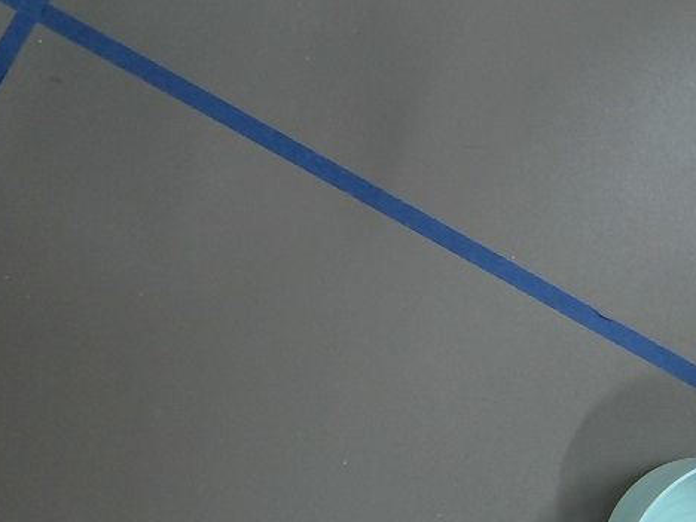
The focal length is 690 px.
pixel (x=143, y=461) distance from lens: 12.6 in
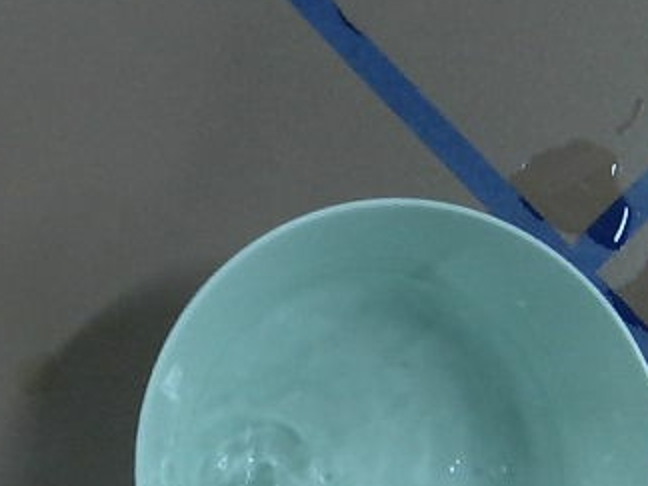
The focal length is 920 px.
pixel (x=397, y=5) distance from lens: 10.9 in
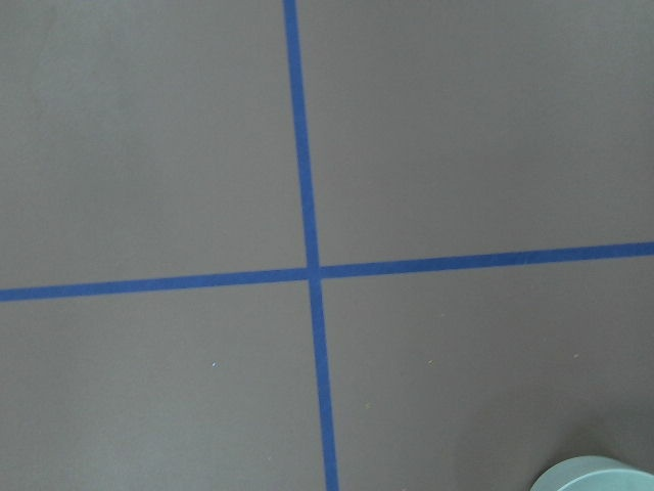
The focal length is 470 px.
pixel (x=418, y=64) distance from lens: 14.0 in
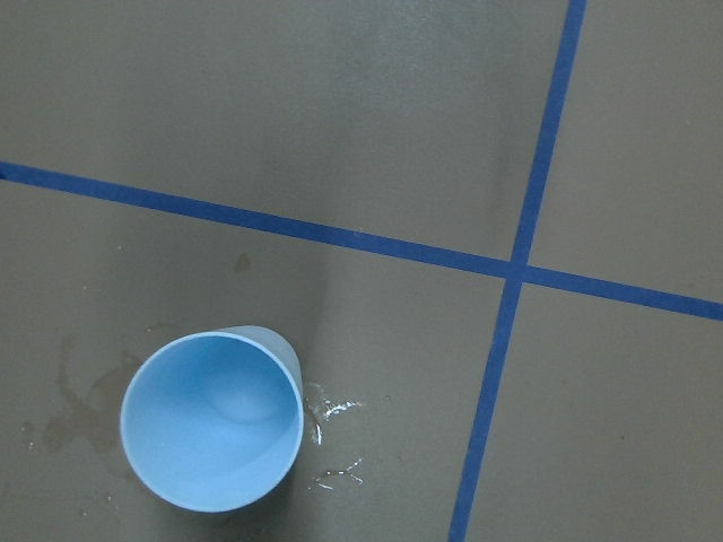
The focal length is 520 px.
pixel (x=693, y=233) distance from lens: 11.7 in
